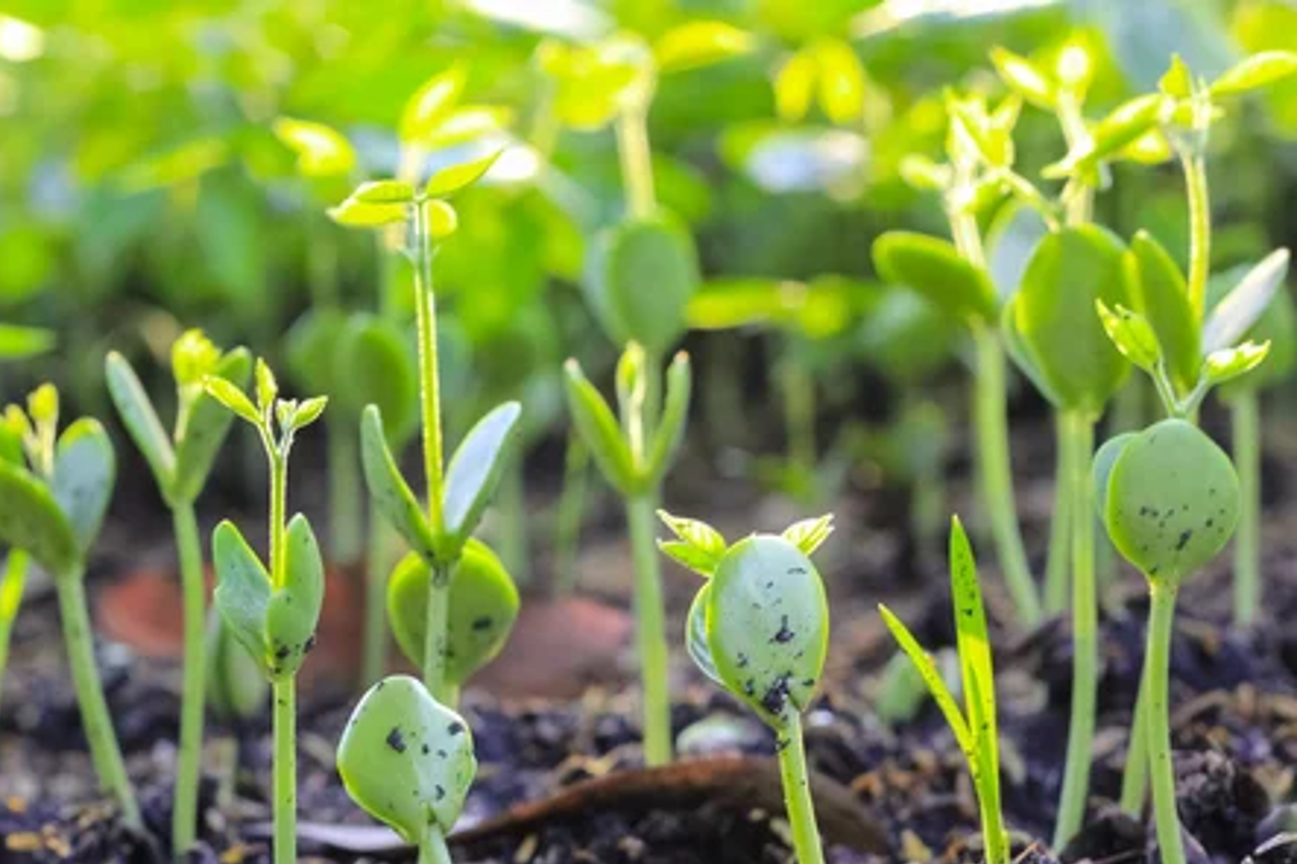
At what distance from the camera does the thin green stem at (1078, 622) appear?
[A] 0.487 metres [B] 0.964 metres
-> A
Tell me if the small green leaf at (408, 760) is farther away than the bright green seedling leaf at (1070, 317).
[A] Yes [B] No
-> B
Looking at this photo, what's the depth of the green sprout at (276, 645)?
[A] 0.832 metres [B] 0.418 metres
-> B
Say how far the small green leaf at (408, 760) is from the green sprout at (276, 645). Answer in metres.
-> 0.026 metres.
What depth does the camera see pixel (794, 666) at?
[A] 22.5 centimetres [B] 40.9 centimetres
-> B
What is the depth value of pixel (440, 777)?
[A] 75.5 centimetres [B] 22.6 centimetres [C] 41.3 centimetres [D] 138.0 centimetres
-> C
